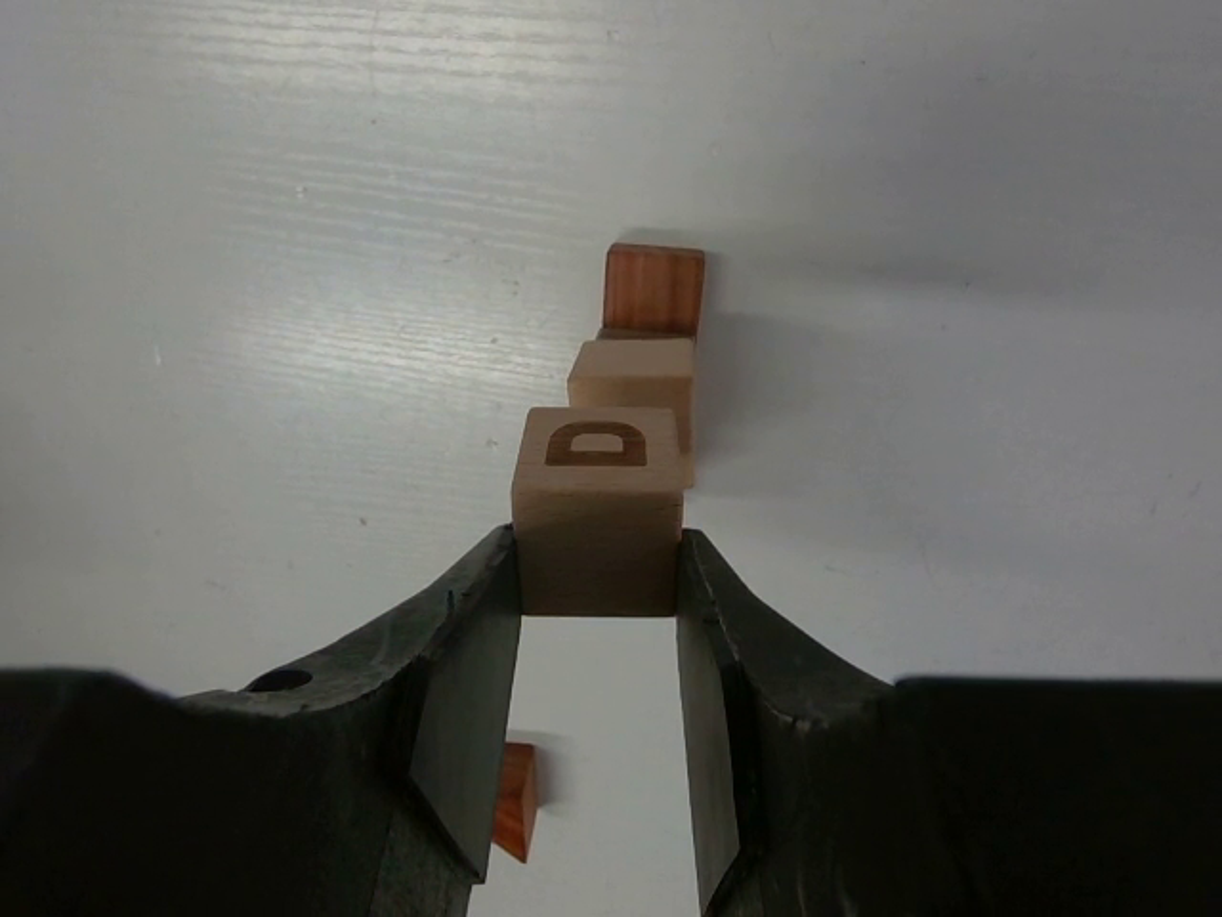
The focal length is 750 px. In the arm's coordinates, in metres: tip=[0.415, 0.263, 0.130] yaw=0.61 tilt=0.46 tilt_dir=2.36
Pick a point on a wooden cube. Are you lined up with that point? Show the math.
Wooden cube: at (596, 507)
Spot straight below the gripper: (599, 547)
Offset right in the picture ≈ 0.001 m
Offset up in the picture ≈ 0.015 m
Picture right, in the arm's axes = (cos(yaw), sin(yaw)) = (cos(0.61), sin(0.61)) = (0.820, 0.573)
Picture up, in the arm's axes = (-sin(yaw), cos(yaw)) = (-0.573, 0.820)
Move = offset right * picture right + offset up * picture up = 0.001 * (0.820, 0.573) + 0.015 * (-0.573, 0.820) = (-0.008, 0.013) m
New position = tip + move = (0.415, 0.263) + (-0.008, 0.013) = (0.407, 0.276) m
Length of the move = sqrt((-0.008)^2 + 0.013^2) = 0.015 m
Lined up (within 0.02 m)? 0.015 < 0.02, so yes
